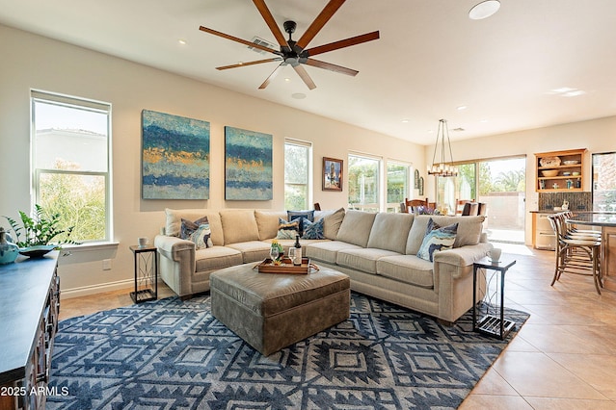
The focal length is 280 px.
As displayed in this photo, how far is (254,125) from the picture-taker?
476 centimetres

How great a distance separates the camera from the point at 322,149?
5.85 m

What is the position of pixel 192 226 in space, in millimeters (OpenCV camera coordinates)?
(-1447, 271, 3514)

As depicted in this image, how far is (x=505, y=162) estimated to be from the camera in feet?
23.4

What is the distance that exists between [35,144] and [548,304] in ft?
18.9

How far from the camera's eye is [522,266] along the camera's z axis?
15.5 ft

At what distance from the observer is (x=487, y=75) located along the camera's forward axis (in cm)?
375

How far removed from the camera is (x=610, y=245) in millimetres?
3310

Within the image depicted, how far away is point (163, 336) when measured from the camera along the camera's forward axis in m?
2.28

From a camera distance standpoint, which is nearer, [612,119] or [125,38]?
[125,38]

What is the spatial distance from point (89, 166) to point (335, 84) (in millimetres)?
3397

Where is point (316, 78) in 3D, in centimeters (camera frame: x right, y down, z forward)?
(12, -179, 396)

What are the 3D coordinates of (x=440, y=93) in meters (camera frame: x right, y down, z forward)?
(2.09, -1.76, 4.44)

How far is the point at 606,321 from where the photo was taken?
2.56 m

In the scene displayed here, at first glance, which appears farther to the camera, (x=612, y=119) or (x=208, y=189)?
(x=612, y=119)

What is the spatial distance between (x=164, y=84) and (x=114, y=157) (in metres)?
1.19

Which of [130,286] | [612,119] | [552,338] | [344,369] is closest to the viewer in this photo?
[344,369]

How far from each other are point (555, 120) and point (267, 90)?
19.9ft

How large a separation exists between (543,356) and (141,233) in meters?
4.23

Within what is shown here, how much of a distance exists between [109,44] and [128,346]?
10.3ft

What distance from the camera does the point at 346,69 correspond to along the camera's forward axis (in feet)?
8.92

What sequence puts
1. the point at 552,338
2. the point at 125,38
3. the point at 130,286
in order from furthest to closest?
1. the point at 130,286
2. the point at 125,38
3. the point at 552,338

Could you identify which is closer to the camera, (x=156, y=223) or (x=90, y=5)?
(x=90, y=5)
